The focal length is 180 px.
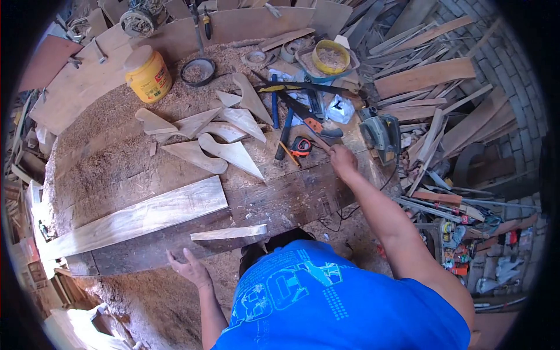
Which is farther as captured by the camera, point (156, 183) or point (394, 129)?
point (394, 129)

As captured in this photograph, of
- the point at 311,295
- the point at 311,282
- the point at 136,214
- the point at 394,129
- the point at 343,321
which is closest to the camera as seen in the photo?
the point at 343,321

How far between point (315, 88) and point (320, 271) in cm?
68.5

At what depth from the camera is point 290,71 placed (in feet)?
2.259

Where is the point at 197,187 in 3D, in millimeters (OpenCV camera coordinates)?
(-262, 33, 532)

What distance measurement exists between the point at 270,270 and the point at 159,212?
418mm

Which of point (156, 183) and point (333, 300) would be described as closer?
point (333, 300)

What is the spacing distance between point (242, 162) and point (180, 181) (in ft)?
0.752

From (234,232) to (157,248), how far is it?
12.75 inches

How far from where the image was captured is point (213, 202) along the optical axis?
529mm

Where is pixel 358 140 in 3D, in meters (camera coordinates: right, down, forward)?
(0.344, -0.162, 0.714)

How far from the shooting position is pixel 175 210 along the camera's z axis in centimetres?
49.8

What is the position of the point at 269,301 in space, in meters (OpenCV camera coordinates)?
(-0.017, 0.203, 0.242)

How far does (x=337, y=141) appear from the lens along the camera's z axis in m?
0.686

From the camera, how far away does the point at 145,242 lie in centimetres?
47.5

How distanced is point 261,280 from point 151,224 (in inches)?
16.58

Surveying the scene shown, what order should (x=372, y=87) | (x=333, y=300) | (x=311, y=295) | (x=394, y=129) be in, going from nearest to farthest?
1. (x=333, y=300)
2. (x=311, y=295)
3. (x=394, y=129)
4. (x=372, y=87)

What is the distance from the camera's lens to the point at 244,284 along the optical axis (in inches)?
12.28

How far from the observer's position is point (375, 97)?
1659mm

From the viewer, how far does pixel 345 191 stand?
0.694 meters

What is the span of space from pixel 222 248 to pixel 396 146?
74.8 centimetres

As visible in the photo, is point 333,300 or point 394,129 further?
point 394,129

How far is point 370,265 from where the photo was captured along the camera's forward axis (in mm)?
1385
